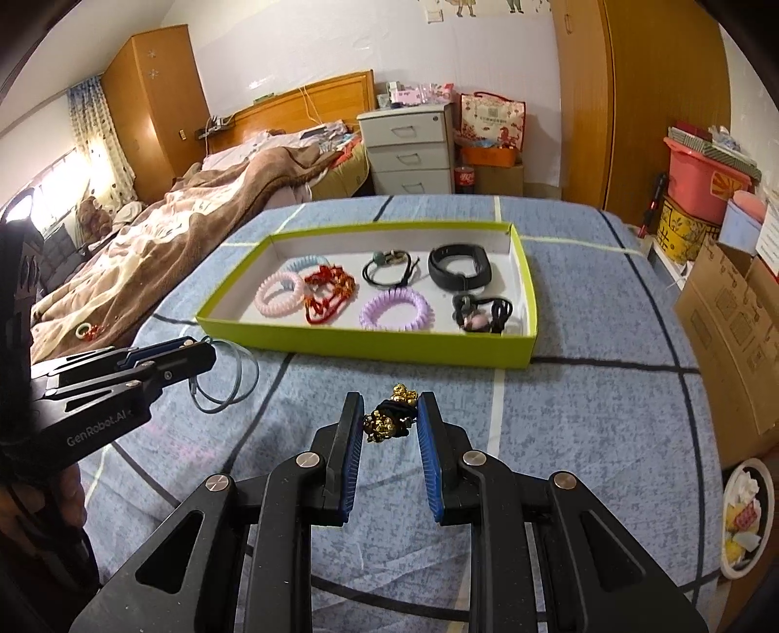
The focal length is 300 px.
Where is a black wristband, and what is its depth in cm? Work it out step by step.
Position in the image: (455, 282)
Edges: (428, 270), (490, 264)
Apparent span = sqrt((490 - 428)^2 + (270 - 264)^2) = 62 px
Real span: about 5.3 cm
Distance from the camera = focal length * real span / apparent span = 300 * 5.3 / 62 = 25.6 cm
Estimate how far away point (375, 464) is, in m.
0.16
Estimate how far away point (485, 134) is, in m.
1.26
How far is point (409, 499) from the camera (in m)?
0.14
